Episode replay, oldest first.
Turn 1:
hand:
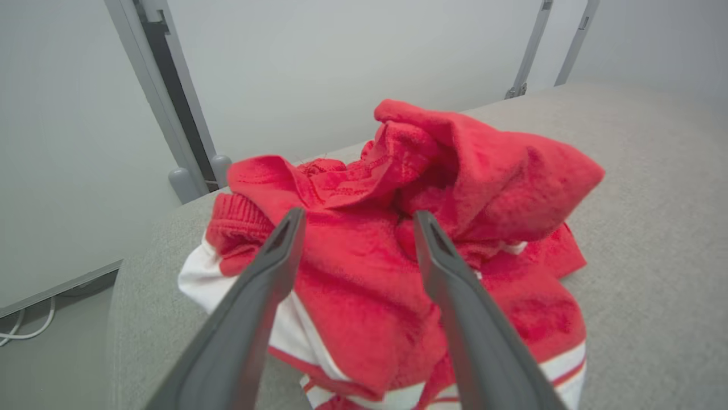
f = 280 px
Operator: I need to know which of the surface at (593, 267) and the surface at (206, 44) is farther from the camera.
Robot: the surface at (206, 44)
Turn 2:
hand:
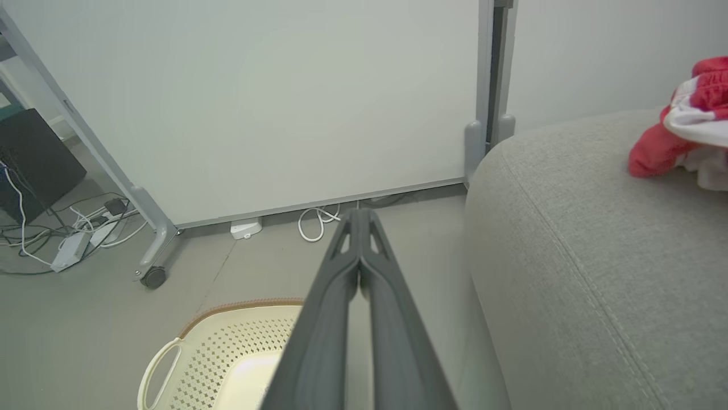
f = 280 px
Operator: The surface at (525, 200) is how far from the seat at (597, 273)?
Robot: approx. 11.2cm
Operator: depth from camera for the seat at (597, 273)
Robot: approx. 21.3cm
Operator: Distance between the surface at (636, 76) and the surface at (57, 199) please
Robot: approx. 246.0cm
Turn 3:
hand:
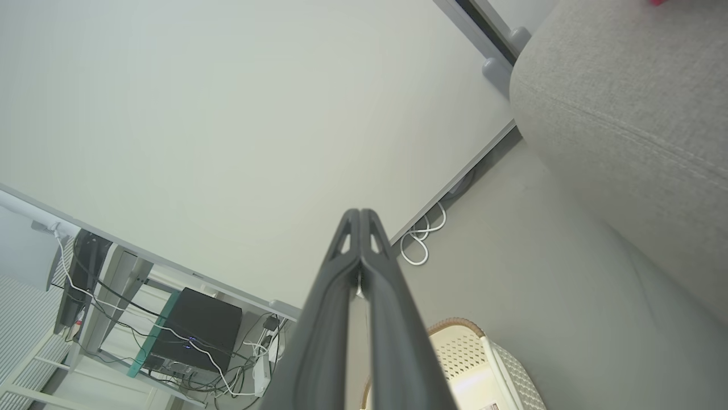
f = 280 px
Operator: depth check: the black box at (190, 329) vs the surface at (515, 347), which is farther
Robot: the black box at (190, 329)
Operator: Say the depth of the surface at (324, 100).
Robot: approx. 62.8cm
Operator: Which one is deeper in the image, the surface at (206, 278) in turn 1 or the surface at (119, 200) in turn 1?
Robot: the surface at (119, 200) in turn 1
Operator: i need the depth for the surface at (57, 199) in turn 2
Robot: approx. 144.9cm
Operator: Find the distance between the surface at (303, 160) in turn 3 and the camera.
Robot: approx. 69.9cm
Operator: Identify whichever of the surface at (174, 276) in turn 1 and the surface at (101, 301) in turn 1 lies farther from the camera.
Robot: the surface at (101, 301) in turn 1
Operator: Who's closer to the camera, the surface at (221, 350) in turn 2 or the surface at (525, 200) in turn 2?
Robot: the surface at (525, 200) in turn 2
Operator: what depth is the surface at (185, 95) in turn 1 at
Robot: approx. 47.3cm
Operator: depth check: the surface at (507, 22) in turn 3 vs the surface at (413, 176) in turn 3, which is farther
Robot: the surface at (413, 176) in turn 3
